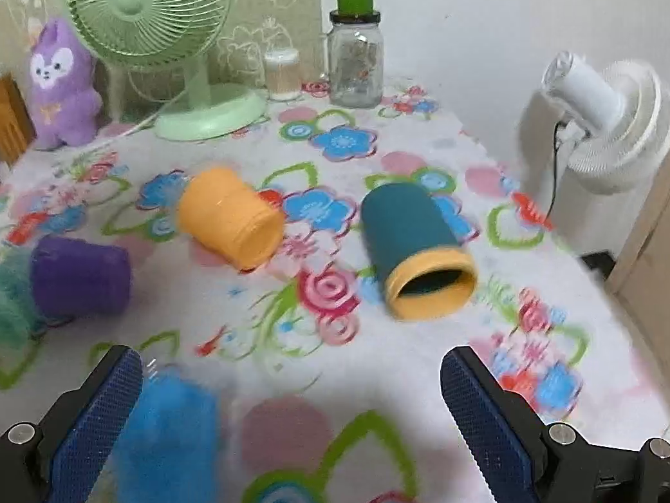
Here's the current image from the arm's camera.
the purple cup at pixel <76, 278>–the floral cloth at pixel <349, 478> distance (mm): 235
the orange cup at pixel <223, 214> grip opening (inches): 2.4
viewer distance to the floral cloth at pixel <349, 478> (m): 0.197
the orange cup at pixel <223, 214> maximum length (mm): 90
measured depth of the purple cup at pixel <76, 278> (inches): 10.6
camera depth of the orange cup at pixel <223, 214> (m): 0.306
